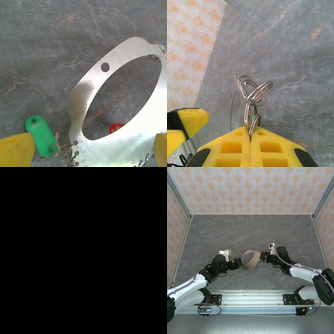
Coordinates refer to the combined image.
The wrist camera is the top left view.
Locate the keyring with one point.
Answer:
(86, 91)

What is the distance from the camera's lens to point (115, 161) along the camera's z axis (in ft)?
0.495

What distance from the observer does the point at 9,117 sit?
16.9 cm

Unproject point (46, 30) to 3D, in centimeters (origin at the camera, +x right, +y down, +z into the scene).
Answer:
(-5.6, -7.9, 23.2)

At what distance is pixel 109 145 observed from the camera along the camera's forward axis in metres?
0.149

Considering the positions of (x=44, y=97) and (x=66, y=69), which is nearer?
(x=44, y=97)

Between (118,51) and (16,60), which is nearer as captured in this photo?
(118,51)

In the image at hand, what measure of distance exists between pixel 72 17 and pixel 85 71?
0.101 metres

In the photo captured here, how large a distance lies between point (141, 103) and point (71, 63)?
0.177 meters

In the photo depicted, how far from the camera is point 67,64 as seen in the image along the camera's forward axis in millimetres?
236

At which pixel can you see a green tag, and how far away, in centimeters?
(41,134), 16.3 centimeters

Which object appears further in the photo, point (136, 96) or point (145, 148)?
point (136, 96)

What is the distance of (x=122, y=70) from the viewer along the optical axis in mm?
311

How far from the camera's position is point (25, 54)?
0.201 m

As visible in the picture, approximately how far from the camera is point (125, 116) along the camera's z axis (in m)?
0.276

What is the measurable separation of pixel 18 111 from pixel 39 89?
1.45 inches

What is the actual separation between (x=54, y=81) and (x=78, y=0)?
0.599ft

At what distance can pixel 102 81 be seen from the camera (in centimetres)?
14.1

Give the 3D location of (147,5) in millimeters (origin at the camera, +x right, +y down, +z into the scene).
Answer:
(218, -266, 505)
